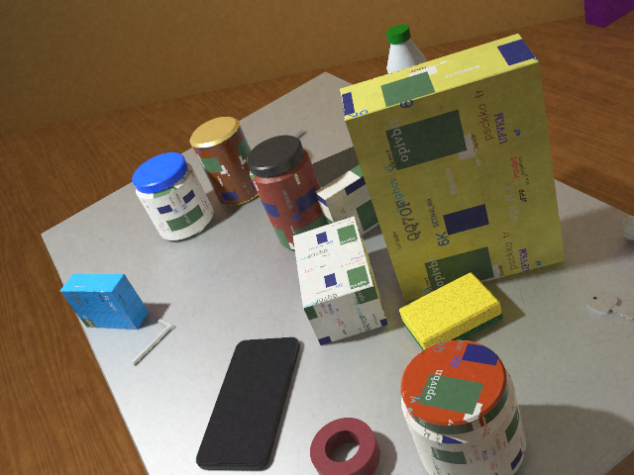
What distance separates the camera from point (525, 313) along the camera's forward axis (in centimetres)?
69.7

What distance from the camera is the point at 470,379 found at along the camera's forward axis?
0.54m

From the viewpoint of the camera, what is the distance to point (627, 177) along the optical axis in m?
2.02

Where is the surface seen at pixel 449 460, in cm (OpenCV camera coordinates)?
(10.2, 17.3, 54.3)

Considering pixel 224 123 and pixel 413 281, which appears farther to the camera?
pixel 224 123

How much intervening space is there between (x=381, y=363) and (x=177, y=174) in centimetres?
40.2

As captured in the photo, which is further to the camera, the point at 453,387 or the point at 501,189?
the point at 501,189

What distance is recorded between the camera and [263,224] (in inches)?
37.71

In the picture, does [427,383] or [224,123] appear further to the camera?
[224,123]

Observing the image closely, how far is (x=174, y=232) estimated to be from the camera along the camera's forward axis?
973 millimetres

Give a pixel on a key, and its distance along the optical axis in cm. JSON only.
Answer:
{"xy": [606, 305], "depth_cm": 66.9}

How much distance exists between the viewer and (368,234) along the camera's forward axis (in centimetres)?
87.0

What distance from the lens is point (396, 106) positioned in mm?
614

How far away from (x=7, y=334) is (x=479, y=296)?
6.850 ft

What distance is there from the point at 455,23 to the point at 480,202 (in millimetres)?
2474

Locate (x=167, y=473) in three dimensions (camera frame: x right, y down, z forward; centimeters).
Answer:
(-14.5, 23.0, 68.3)

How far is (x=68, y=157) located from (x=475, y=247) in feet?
9.74

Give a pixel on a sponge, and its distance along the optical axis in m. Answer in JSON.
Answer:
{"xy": [451, 312], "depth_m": 0.695}

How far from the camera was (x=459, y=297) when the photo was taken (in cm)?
70.7
